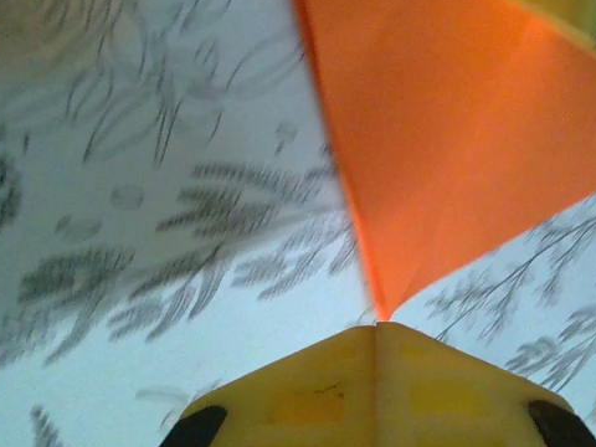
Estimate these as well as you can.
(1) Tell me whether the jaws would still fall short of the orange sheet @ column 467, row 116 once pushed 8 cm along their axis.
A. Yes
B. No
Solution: B
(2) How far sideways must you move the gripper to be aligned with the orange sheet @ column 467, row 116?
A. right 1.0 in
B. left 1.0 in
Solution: A
